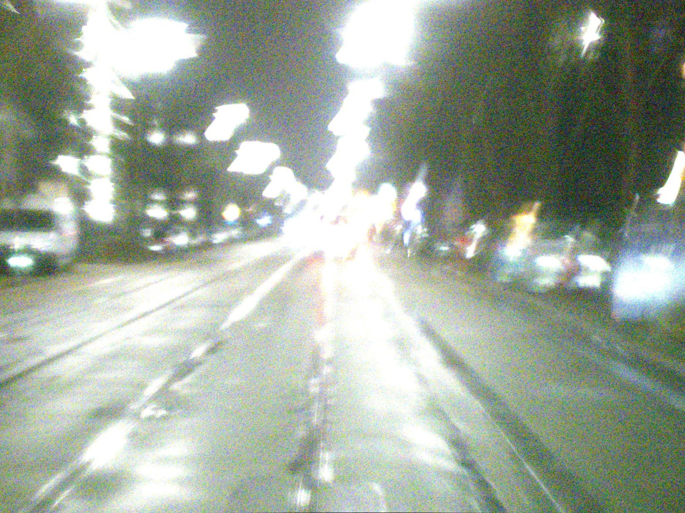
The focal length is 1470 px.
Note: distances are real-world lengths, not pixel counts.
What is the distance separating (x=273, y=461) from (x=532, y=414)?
3.32 m

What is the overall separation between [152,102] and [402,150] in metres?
12.8

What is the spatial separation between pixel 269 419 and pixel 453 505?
3640 mm

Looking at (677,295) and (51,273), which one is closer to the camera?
(677,295)

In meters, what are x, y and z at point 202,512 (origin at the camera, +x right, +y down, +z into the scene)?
(-0.74, 1.35, 7.81)

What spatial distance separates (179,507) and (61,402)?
4920 millimetres

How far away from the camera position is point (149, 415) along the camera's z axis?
1172cm

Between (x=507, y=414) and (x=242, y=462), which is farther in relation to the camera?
(x=507, y=414)

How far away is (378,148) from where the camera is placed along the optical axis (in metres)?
74.4

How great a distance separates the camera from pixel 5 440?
10.4 meters

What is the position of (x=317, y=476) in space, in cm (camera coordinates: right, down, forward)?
(-15, 131, 879)

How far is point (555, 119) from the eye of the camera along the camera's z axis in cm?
4748

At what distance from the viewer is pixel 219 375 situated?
15199mm

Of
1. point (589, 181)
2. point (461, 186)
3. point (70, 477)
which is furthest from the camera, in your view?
point (461, 186)

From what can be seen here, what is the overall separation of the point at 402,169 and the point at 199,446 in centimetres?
6476

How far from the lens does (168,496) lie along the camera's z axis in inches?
320

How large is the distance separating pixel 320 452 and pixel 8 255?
36.2 metres

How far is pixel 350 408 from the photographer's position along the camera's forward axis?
39.4ft

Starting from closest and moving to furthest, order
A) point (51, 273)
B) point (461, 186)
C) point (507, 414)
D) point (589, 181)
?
point (507, 414), point (51, 273), point (589, 181), point (461, 186)

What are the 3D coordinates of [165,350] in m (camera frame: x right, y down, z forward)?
(-2.11, 1.11, 17.47)

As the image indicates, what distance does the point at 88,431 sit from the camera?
10759mm

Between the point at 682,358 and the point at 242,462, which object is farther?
the point at 682,358

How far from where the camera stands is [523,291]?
104 ft
